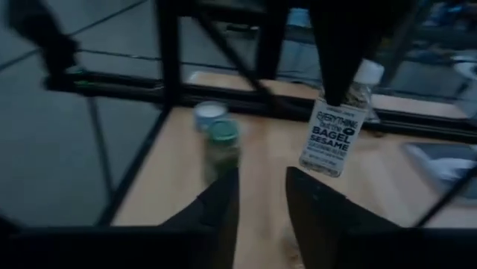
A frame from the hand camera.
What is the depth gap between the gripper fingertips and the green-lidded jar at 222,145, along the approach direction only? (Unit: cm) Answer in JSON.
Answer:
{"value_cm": 17.9}
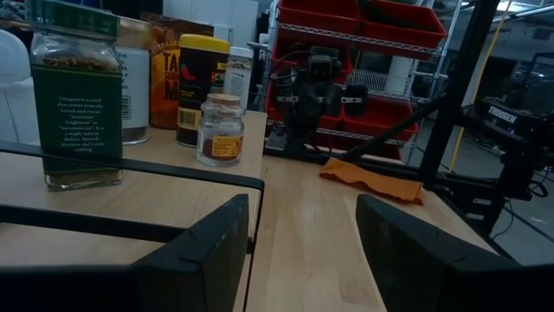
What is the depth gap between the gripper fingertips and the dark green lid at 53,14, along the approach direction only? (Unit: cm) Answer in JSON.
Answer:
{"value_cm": 7.1}
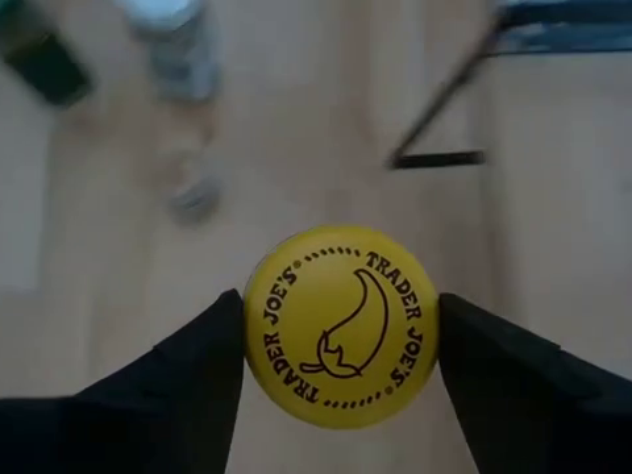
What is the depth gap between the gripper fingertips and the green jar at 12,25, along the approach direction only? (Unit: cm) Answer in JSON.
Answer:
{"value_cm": 18.3}
